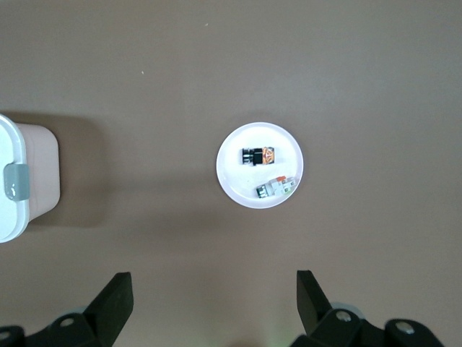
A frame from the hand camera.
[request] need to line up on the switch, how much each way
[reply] Right: 6.9 cm; up: 5.1 cm
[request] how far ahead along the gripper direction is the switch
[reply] About 43.0 cm
